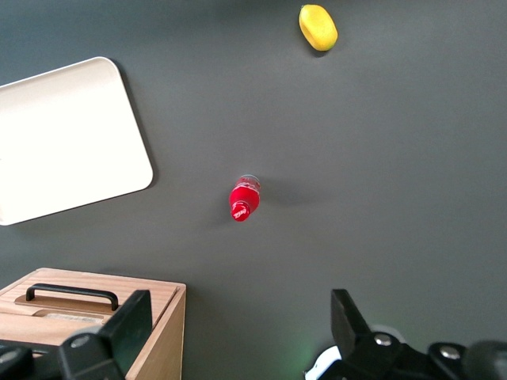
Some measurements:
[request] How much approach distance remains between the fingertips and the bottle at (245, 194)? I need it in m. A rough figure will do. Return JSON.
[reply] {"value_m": 0.36}
